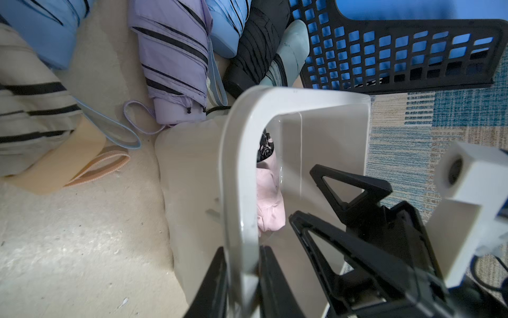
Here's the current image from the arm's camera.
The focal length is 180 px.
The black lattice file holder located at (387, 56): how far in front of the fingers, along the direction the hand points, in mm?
about 266 millimeters
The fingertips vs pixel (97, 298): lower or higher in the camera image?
higher
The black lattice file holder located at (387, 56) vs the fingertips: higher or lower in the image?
higher
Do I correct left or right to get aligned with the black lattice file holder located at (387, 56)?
right
